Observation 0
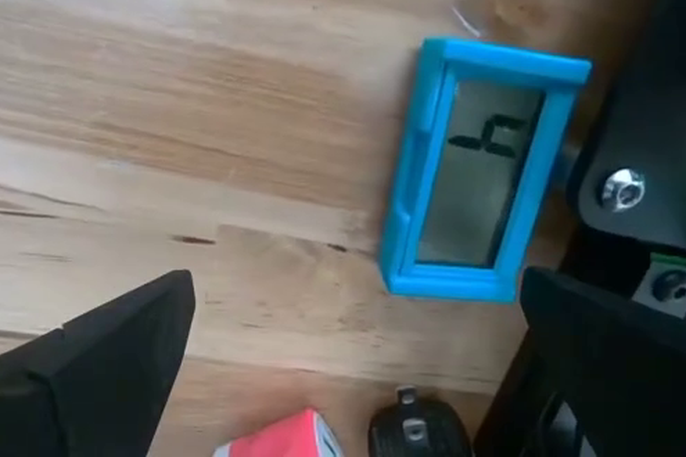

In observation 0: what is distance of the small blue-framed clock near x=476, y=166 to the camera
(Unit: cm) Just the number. 11.1
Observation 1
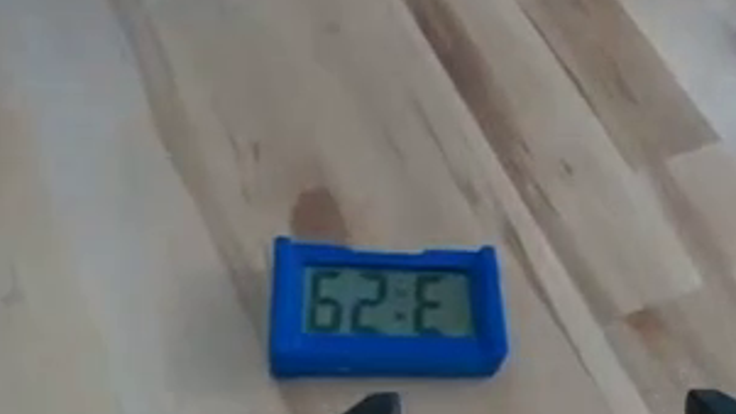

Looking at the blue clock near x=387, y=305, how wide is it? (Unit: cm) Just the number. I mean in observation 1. 3.4
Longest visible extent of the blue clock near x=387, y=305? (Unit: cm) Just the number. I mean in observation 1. 6.3
